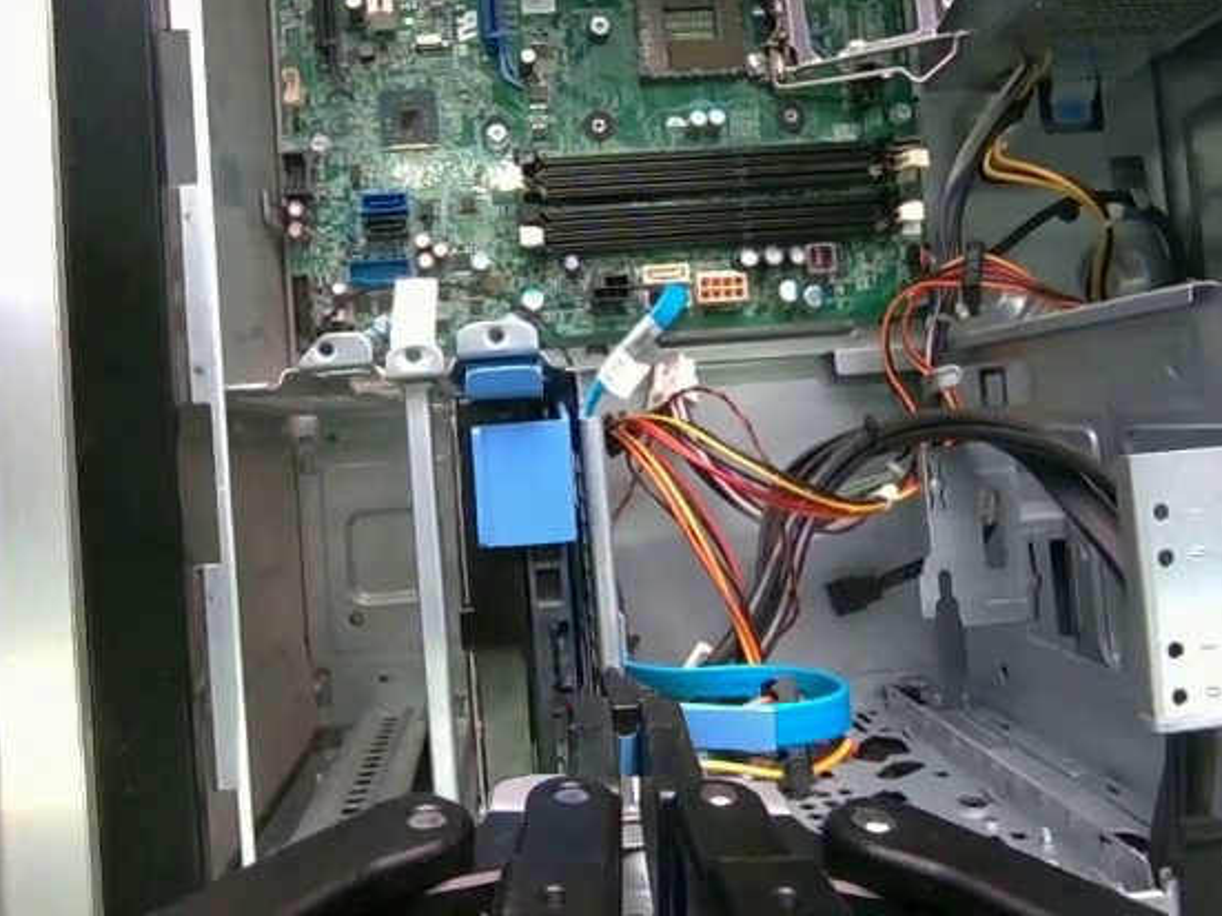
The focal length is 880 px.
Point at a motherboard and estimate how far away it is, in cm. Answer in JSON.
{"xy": [537, 107], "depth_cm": 33.8}
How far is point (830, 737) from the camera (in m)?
0.205
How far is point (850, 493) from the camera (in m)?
0.304
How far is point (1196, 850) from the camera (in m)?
0.182
